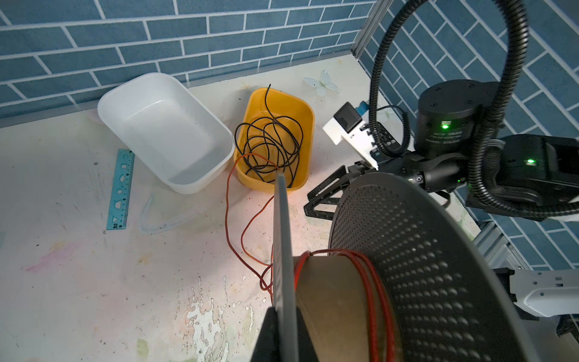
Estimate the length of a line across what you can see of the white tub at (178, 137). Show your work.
Physical span ≈ 25.3 cm
Opposite edges: (124, 84), (216, 175)
Span in the image = √((216 − 124)² + (175 − 84)²) = 129 px
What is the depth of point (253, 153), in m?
0.48
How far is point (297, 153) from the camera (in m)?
0.53
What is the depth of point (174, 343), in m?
0.34
